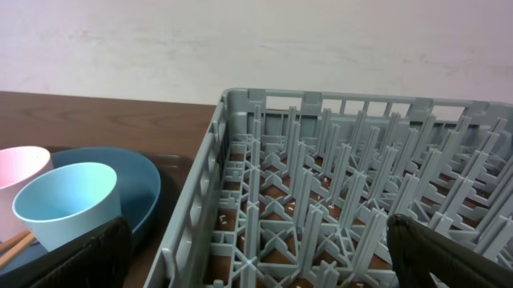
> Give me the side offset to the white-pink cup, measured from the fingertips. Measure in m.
left 0.246
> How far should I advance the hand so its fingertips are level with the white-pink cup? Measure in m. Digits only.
0.170
